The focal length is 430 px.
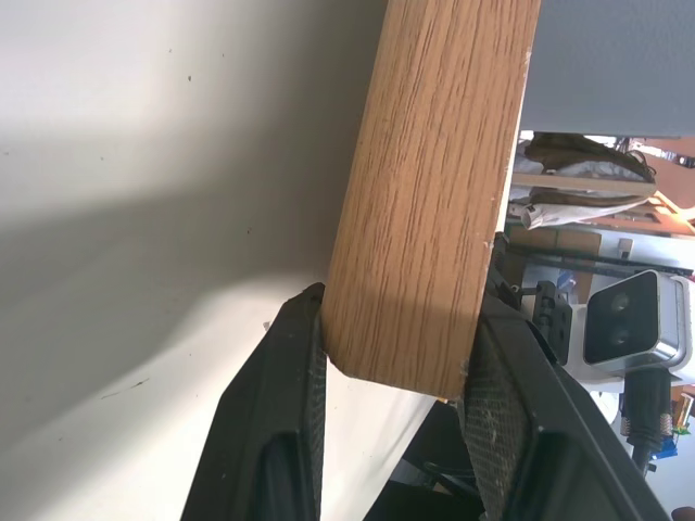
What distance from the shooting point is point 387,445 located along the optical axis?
30.1 cm

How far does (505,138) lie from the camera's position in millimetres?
75

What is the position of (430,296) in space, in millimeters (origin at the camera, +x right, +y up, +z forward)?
(15, -6, 75)

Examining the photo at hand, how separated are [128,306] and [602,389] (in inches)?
8.64

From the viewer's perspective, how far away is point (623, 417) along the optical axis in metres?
0.185

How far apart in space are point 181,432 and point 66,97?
0.280ft

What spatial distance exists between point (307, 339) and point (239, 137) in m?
0.064

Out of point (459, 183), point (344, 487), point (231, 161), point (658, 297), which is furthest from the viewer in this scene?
point (344, 487)

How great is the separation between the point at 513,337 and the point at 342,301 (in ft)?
0.097

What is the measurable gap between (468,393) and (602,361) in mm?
156

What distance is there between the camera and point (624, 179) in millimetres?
1074

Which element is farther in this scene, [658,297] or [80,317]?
[658,297]

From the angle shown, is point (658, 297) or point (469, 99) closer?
point (469, 99)

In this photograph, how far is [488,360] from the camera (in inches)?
2.71

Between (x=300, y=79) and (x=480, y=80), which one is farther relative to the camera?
(x=300, y=79)

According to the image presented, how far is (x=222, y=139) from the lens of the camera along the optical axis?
10.6 centimetres

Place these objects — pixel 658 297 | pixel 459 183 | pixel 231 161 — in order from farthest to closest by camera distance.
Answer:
pixel 658 297 > pixel 231 161 > pixel 459 183

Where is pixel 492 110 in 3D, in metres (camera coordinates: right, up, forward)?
(0.026, 0.027, 0.075)

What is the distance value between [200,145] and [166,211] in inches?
0.69

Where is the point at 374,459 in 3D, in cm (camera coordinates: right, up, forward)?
(1.9, -13.0, 28.3)

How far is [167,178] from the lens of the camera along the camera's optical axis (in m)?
0.094

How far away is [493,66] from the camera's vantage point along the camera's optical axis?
75 mm

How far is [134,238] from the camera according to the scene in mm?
90
